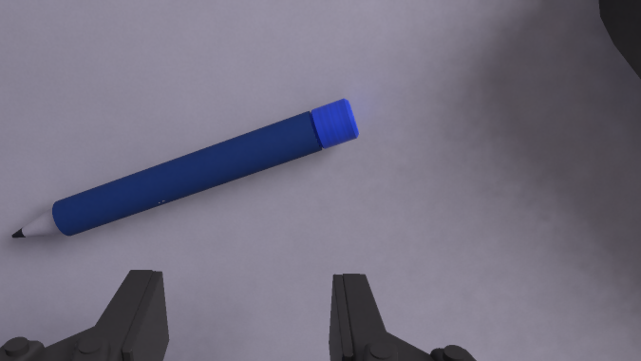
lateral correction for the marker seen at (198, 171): Left.
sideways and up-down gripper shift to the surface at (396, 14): Right 4.0 centimeters; up 7.0 centimeters.
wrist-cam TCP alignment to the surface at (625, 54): Right 10.2 centimeters; up 6.0 centimeters.
